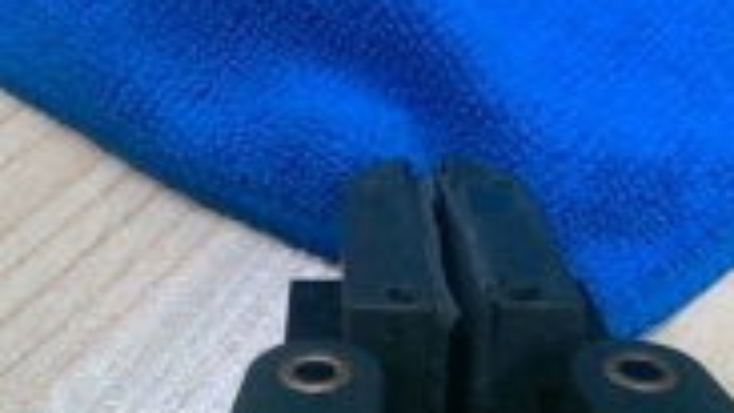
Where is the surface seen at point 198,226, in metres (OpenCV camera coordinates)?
(-0.023, 0.003, 0.120)

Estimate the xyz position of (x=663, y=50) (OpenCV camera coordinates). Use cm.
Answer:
(3.9, -2.1, 11.5)

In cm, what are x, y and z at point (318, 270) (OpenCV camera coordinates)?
(-0.6, 0.8, 10.4)

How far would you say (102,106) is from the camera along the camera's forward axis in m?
0.127

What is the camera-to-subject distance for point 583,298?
0.082 meters

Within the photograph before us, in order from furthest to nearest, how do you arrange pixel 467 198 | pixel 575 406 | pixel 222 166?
pixel 222 166, pixel 467 198, pixel 575 406

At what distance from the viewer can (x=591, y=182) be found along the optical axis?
102mm

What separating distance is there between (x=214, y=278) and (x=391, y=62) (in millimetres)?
37

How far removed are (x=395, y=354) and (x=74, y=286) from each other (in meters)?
0.058

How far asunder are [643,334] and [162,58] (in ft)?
0.246

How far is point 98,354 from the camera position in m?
0.113

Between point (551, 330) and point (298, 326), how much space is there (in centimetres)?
2.5

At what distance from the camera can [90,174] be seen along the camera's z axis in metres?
0.124

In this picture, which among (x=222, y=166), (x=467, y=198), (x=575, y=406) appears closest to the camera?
(x=575, y=406)

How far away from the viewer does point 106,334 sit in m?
0.114

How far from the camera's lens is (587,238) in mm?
99

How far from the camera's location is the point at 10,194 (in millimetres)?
123

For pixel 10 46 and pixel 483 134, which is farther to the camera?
pixel 10 46

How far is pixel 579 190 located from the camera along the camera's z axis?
10.1 cm

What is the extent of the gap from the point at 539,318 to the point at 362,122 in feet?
0.138

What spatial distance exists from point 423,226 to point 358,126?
0.076 ft

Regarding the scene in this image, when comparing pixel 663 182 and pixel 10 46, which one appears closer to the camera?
pixel 663 182
